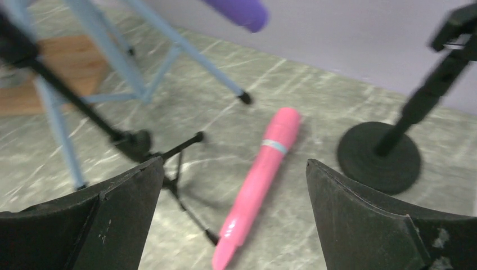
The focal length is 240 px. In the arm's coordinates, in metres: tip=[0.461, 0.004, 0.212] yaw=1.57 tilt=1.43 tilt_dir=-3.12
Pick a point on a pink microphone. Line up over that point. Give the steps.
Pink microphone: at (283, 126)
Spot straight below the gripper: (257, 229)
Gap right in the picture ≈ 0.044 m
Gap up in the picture ≈ 0.129 m
Picture right, in the arm's axes = (cos(yaw), sin(yaw)) = (cos(1.57), sin(1.57)) = (0.001, 1.000)
Picture up, in the arm's axes = (-sin(yaw), cos(yaw)) = (-1.000, 0.001)
Move = gap right × picture right + gap up × picture up = 0.044 × (0.001, 1.000) + 0.129 × (-1.000, 0.001) = (-0.129, 0.044) m
Target = tip + move = (0.461, 0.004) + (-0.129, 0.044) = (0.332, 0.048) m
Distance to move = √((-0.129)² + 0.044²) = 0.136 m
Lined up to begin with (within 0.02 m)? 0.136 ≥ 0.02, so no
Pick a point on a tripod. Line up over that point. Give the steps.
Tripod: at (381, 163)
Spot straight below the gripper: (257, 229)
Gap right in the picture ≈ 0.171 m
Gap up in the picture ≈ 0.076 m
Picture right, in the arm's axes = (cos(yaw), sin(yaw)) = (cos(1.57), sin(1.57)) = (0.001, 1.000)
Picture up, in the arm's axes = (-sin(yaw), cos(yaw)) = (-1.000, 0.001)
Move = gap right × picture right + gap up × picture up = 0.171 × (0.001, 1.000) + 0.076 × (-1.000, 0.001) = (-0.076, 0.171) m
Target = tip + move = (0.461, 0.004) + (-0.076, 0.171) = (0.385, 0.175) m
Distance to move = √((-0.076)² + 0.171²) = 0.187 m
Lined up to begin with (within 0.02 m)? 0.187 ≥ 0.02, so no
